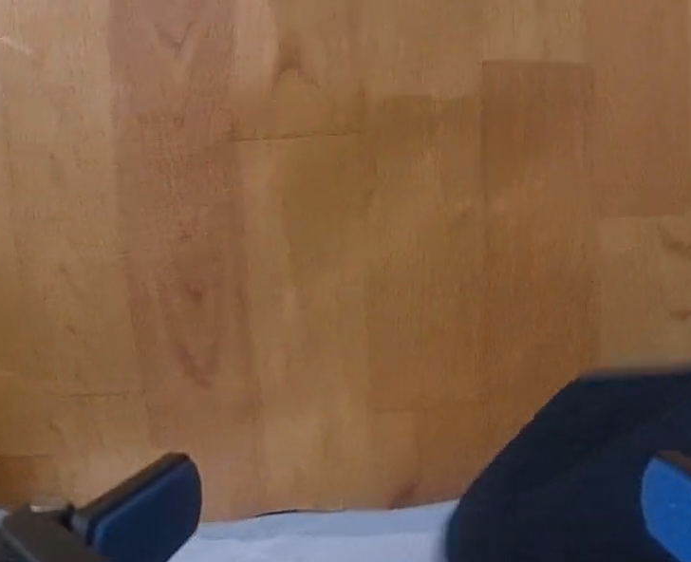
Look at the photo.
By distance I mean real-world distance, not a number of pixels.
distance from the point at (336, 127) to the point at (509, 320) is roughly 21.1 centimetres
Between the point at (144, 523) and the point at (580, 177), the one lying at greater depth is the point at (580, 177).
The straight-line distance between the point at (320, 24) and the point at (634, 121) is 26.8 centimetres.
